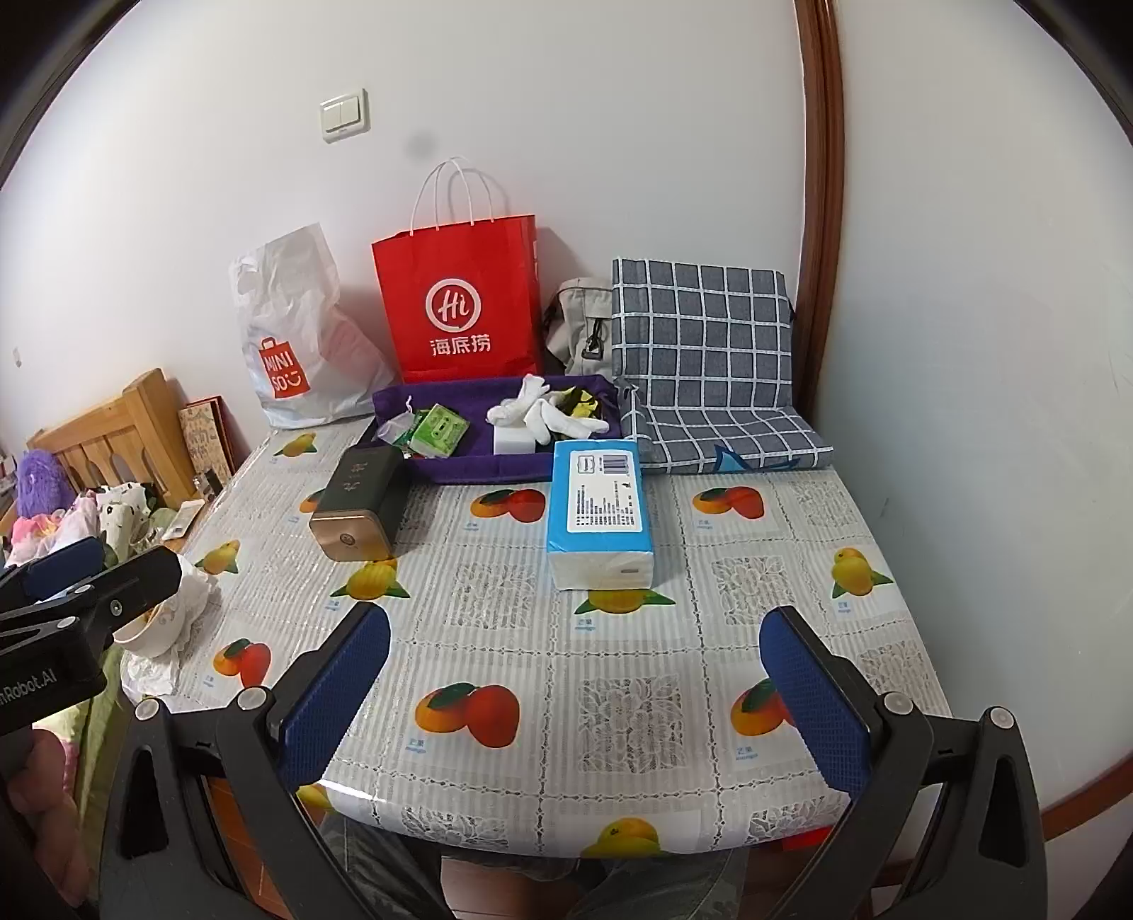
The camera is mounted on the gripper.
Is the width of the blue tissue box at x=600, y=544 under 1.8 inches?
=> no
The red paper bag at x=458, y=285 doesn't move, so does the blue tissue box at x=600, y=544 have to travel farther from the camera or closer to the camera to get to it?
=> farther
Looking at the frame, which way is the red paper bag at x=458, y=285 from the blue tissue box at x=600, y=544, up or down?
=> up
